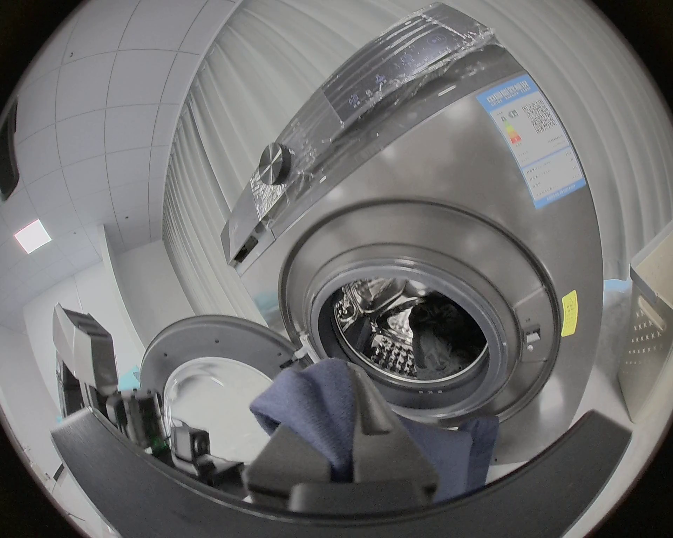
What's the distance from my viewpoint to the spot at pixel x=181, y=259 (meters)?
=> 2.492 meters
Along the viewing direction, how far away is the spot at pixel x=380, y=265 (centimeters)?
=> 21.3 centimeters
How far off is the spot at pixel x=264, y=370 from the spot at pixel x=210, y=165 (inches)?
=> 62.4 inches
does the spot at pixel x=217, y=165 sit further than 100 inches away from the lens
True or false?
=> false
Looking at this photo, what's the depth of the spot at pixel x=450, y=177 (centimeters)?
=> 13.6 centimeters
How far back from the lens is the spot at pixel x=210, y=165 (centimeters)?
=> 115.6 centimeters
